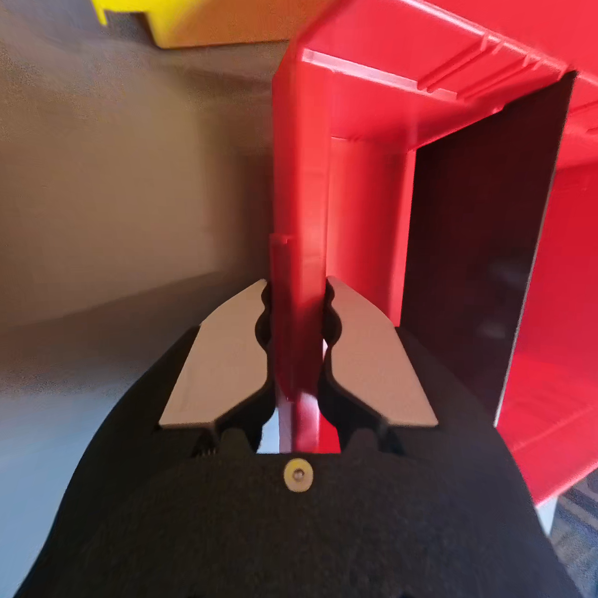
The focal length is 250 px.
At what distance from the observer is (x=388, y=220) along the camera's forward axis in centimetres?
16.8

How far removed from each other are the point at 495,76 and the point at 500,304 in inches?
3.85

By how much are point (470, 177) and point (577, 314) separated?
199 mm

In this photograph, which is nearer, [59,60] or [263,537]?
[263,537]

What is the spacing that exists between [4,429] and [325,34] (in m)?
0.22

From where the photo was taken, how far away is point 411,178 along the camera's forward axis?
165 mm

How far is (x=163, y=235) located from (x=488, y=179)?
0.17m

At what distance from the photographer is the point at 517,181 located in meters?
0.12

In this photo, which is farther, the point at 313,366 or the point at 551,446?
the point at 551,446

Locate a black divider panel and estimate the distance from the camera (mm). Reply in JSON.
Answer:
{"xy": [479, 242], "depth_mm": 133}

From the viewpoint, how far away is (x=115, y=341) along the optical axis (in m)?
0.13

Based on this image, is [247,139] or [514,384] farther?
[514,384]

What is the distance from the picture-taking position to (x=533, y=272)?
249 millimetres

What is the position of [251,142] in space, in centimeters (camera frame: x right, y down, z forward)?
(-2.6, -8.7, 13.9)

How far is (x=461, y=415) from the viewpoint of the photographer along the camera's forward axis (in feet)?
0.21

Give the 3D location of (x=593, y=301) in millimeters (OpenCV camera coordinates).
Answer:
(253, 2, 215)

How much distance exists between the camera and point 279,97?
97mm

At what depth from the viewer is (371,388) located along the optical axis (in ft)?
0.23
